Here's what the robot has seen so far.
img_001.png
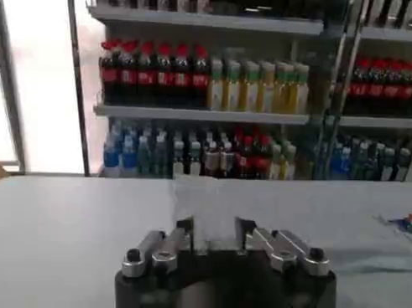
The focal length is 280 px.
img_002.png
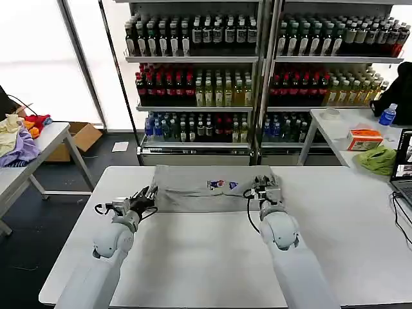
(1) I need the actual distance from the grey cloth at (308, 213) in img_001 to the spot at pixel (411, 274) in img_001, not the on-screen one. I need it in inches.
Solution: 4.6 inches
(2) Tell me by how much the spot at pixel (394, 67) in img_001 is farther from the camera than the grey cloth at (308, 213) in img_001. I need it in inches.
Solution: 34.0 inches
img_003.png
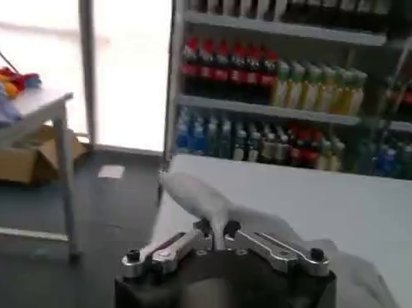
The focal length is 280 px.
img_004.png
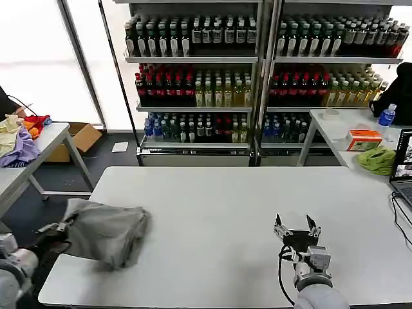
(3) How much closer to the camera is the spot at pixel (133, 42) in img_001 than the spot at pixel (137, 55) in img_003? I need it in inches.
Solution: 25.4 inches
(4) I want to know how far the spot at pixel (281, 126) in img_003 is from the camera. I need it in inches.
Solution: 59.6 inches
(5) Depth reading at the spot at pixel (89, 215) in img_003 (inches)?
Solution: 60.0 inches
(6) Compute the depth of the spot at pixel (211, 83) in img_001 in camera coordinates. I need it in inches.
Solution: 44.4 inches
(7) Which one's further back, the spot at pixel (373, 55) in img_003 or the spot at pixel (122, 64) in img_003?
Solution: the spot at pixel (122, 64) in img_003
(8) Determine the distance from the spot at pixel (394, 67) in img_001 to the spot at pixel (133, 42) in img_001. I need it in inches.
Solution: 45.1 inches
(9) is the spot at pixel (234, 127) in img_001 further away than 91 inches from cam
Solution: nope
